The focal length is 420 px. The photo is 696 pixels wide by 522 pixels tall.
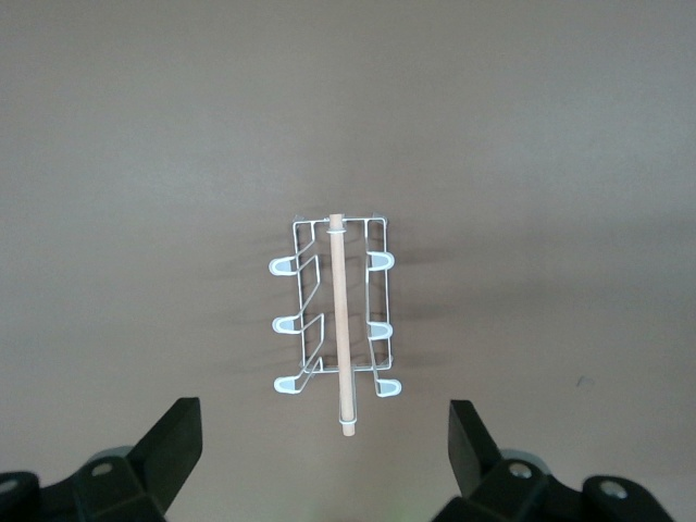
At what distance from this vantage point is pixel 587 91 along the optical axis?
58.8 cm

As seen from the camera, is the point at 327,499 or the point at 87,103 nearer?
the point at 87,103

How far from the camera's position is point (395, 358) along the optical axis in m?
0.647

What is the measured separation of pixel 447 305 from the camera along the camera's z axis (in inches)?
24.97

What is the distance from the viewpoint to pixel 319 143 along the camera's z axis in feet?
1.959

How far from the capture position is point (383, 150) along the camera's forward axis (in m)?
0.599

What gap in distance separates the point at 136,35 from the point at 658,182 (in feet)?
2.519

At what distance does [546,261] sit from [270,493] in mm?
568

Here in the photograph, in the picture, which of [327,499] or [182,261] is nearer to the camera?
[182,261]

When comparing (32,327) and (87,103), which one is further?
(32,327)

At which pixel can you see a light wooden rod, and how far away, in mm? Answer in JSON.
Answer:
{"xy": [342, 321], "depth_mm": 452}

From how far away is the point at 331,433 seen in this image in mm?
665

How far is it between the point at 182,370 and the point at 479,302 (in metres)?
0.465

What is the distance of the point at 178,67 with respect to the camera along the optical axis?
58.1 cm

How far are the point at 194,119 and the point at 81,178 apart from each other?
0.614 feet

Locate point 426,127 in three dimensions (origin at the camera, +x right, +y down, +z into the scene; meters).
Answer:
(0.107, -0.195, 0.594)

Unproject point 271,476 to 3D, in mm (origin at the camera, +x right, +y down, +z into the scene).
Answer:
(-129, 341, 676)

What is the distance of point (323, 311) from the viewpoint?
24.97 inches
